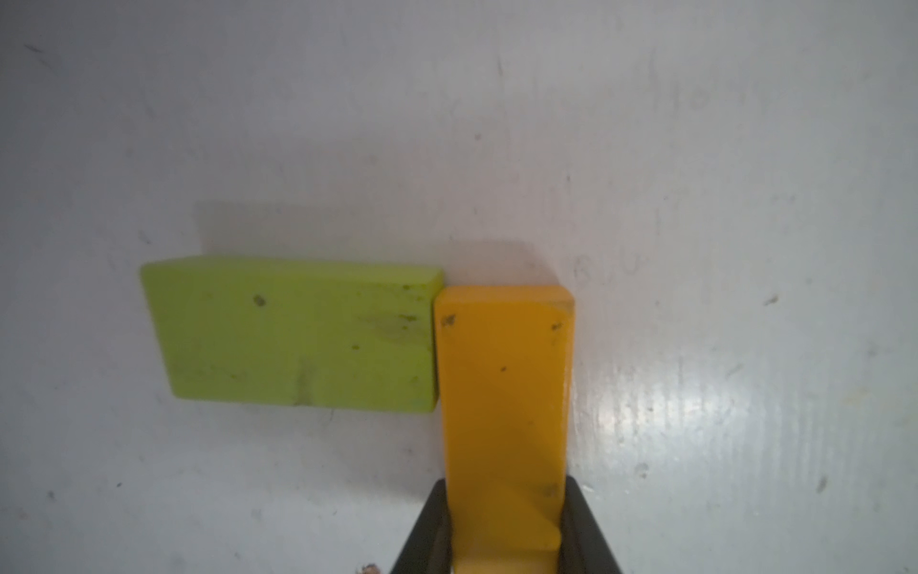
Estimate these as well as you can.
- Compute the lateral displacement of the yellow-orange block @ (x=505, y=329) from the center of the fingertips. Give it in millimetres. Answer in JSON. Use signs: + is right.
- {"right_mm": 4}
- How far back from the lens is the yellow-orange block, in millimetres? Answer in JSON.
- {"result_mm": 65}
